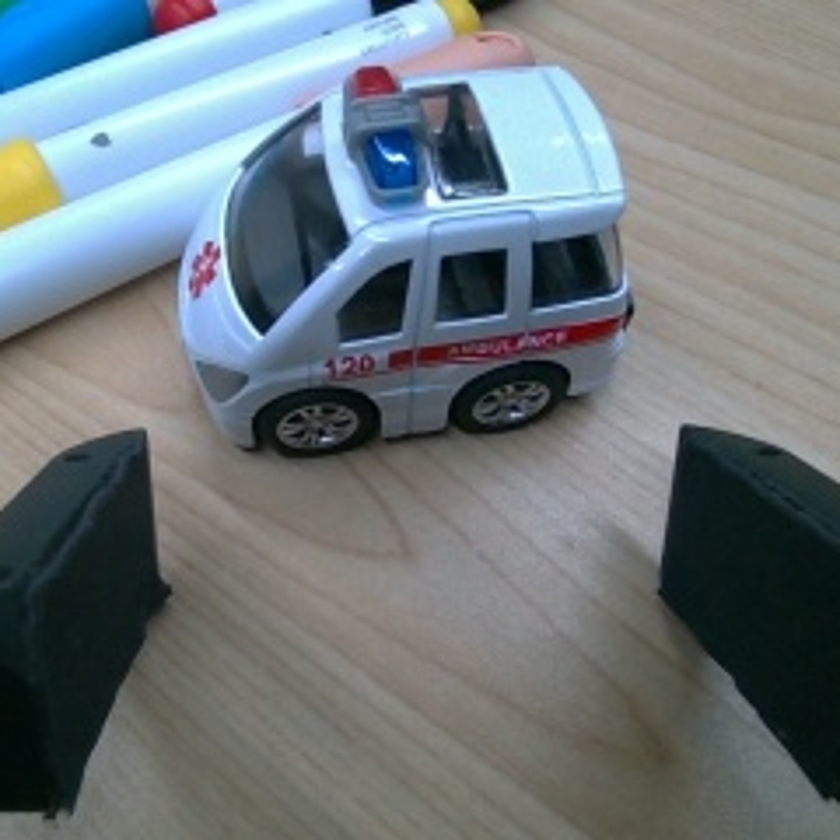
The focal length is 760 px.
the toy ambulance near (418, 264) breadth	5.0 cm.
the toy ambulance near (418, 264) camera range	7.9 cm.
